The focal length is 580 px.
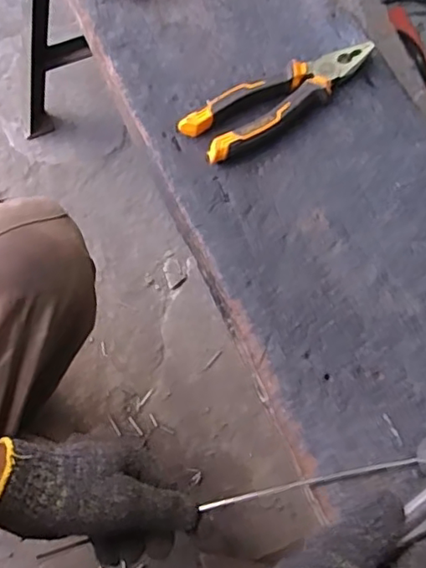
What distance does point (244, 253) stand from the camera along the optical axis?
1.630 feet

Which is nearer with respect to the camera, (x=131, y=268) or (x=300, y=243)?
(x=300, y=243)

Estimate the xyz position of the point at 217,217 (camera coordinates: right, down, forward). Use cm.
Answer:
(0.1, -5.6, 50.6)

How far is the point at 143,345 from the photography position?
86.9cm

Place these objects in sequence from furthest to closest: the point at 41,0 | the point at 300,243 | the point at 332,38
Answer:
the point at 41,0 → the point at 332,38 → the point at 300,243

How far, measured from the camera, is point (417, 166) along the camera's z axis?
55.1 centimetres

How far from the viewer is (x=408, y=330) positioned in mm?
494

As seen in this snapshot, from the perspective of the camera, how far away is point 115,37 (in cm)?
56.6

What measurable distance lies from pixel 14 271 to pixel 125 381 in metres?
0.487

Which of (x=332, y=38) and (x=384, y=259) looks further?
(x=332, y=38)

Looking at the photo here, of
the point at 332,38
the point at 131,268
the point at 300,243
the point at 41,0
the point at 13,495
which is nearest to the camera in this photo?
the point at 13,495

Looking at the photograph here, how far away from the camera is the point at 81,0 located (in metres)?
0.581

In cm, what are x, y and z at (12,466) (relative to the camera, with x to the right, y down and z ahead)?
(-13.0, 11.9, 35.9)

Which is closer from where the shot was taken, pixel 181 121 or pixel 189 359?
pixel 181 121

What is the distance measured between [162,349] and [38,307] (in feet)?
1.594

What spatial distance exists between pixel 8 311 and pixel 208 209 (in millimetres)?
202

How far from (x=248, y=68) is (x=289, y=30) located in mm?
61

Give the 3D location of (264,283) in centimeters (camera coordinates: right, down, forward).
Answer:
(3.9, 0.0, 48.9)

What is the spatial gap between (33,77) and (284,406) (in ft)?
2.235

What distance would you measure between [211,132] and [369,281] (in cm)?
18.7

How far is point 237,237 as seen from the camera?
0.502 metres

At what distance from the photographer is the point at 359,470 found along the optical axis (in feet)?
1.447

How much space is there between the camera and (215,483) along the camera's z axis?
80.3cm
